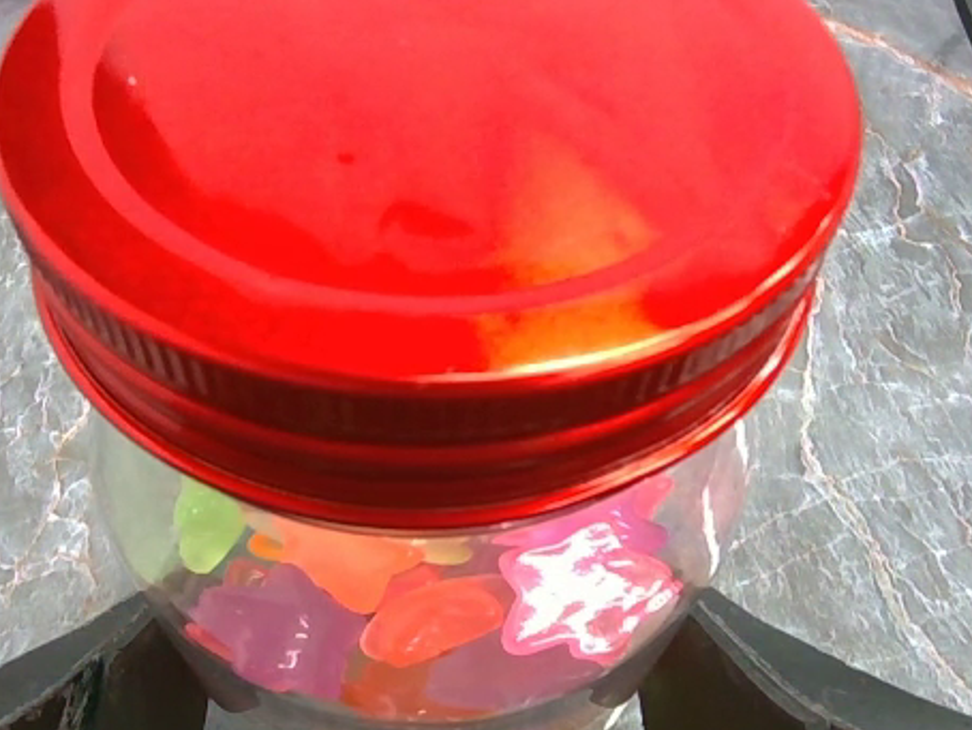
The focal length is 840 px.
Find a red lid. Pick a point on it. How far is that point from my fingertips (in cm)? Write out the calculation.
Where the fingertips would meet: pixel (429, 575), depth ≈ 14.9 cm
Red lid: pixel (409, 240), depth ≈ 5.1 cm
Forward = object depth − fingertip depth = 5.1 − 14.9 = -9.8 cm
Right of the fingertips ≈ 0.0 cm
Down from the fingertips ≈ -3.2 cm
Distance = √(forward² + right² + down²) = √((-9.8)² + 0.0² + (-3.2)²) = 10.3 cm
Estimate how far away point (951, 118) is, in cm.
25.4
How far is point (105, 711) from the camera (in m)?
0.094
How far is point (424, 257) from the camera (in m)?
0.050
